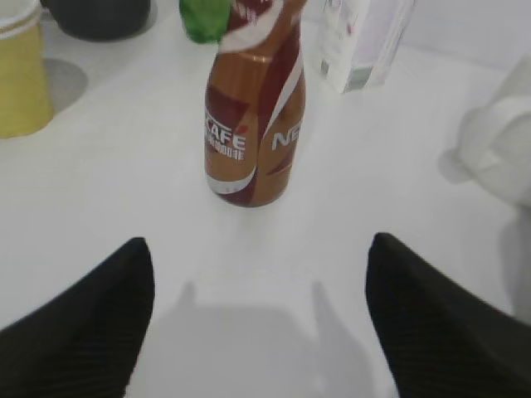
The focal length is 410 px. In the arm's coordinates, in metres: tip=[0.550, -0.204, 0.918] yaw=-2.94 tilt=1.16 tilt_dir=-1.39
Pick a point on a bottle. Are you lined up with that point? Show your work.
Bottle: at (255, 101)
Where the gripper would land if lowered straight down: (249, 372)
Gap right in the picture: about -0.002 m
Gap up in the picture: about 0.098 m
Picture right, in the arm's axes = (cos(yaw), sin(yaw)) = (cos(-2.94), sin(-2.94)) = (-0.980, -0.200)
Picture up, in the arm's axes = (-sin(yaw), cos(yaw)) = (0.200, -0.980)
Move = gap right * picture right + gap up * picture up = -0.002 * (-0.980, -0.200) + 0.098 * (0.200, -0.980) = (0.022, -0.096) m
Target = tip + move = (0.550, -0.204) + (0.022, -0.096) = (0.572, -0.300) m
Distance to move = sqrt(0.022^2 + (-0.096)^2) = 0.098 m
Lined up (within 0.02 m)? 0.098 >= 0.02, so no
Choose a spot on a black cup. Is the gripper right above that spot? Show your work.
Black cup: at (89, 20)
Where the gripper would land if lowered straight down: (249, 372)
Gap right in the picture: about -0.138 m
Gap up in the picture: about 0.276 m
Picture right, in the arm's axes = (cos(yaw), sin(yaw)) = (cos(-2.94), sin(-2.94)) = (-0.980, -0.200)
Picture up, in the arm's axes = (-sin(yaw), cos(yaw)) = (0.200, -0.980)
Move = gap right * picture right + gap up * picture up = -0.138 * (-0.980, -0.200) + 0.276 * (0.200, -0.980) = (0.190, -0.243) m
Target = tip + move = (0.550, -0.204) + (0.190, -0.243) = (0.740, -0.447) m
Distance to move = sqrt(0.190^2 + (-0.243)^2) = 0.308 m
Lined up (within 0.02 m)? 0.308 >= 0.02, so no
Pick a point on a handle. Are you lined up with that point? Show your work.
Handle: at (489, 123)
Where the gripper would land if lowered straight down: (249, 372)
Gap right in the picture: about 0.147 m
Gap up in the picture: about 0.133 m
Picture right, in the arm's axes = (cos(yaw), sin(yaw)) = (cos(-2.94), sin(-2.94)) = (-0.980, -0.200)
Picture up, in the arm's axes = (-sin(yaw), cos(yaw)) = (0.200, -0.980)
Move = gap right * picture right + gap up * picture up = 0.147 * (-0.980, -0.200) + 0.133 * (0.200, -0.980) = (-0.117, -0.160) m
Target = tip + move = (0.550, -0.204) + (-0.117, -0.160) = (0.433, -0.364) m
Distance to move = sqrt((-0.117)^2 + (-0.160)^2) = 0.198 m
Lined up (within 0.02 m)? 0.198 >= 0.02, so no
